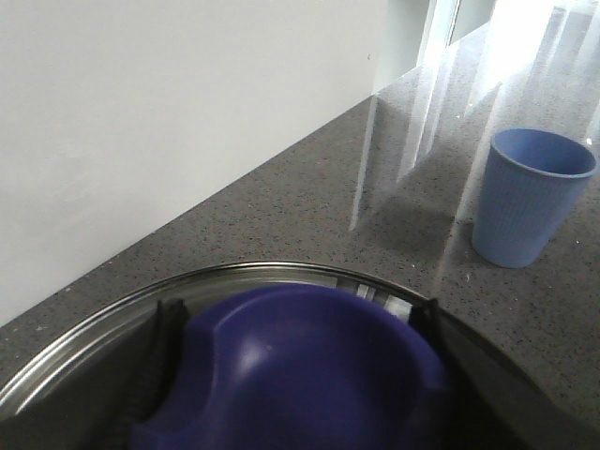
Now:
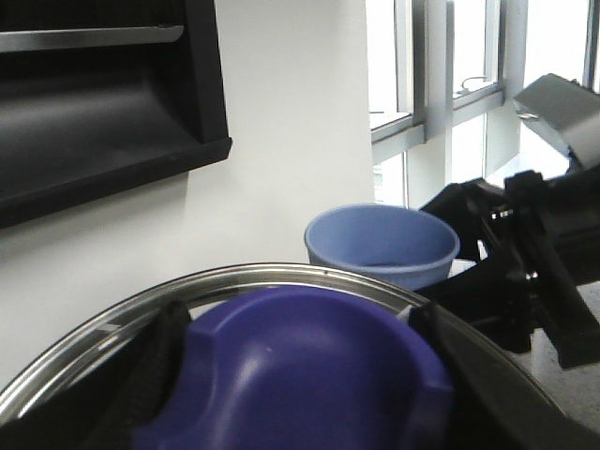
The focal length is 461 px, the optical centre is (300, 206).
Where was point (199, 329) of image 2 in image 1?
on the gripper
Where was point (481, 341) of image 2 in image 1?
on the gripper
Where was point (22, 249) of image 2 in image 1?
out of view
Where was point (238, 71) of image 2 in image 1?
out of view
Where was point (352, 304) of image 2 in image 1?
on the gripper
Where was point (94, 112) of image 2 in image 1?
out of view
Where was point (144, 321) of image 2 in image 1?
on the gripper
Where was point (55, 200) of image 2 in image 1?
out of view
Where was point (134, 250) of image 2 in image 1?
out of view
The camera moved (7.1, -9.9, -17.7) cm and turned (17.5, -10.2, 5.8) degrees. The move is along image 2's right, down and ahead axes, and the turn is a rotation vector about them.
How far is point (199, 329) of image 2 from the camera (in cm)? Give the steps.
Same point in image 1: it moves with the camera, so can't triangulate
Depth by eye ≈ 8.9 cm
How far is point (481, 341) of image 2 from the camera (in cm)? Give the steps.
Same point in image 1: it moves with the camera, so can't triangulate
Depth by eye ≈ 15.1 cm
